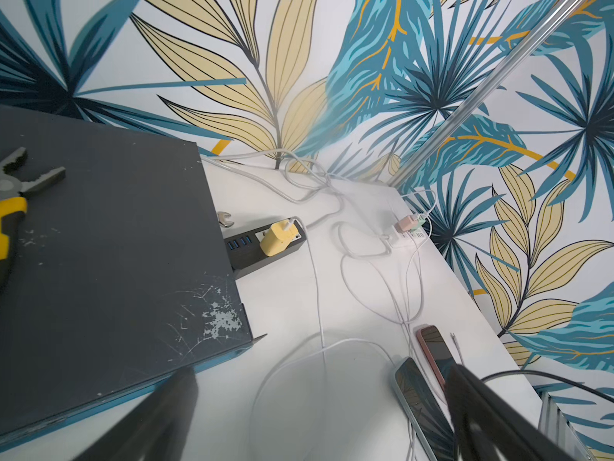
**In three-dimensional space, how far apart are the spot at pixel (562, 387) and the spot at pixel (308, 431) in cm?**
It's about 79 centimetres.

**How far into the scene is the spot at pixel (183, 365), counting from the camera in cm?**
About 24 centimetres.

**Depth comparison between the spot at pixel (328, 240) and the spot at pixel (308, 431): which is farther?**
The spot at pixel (328, 240) is further.

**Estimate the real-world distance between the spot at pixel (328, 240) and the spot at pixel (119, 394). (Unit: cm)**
I'd say 40 centimetres.

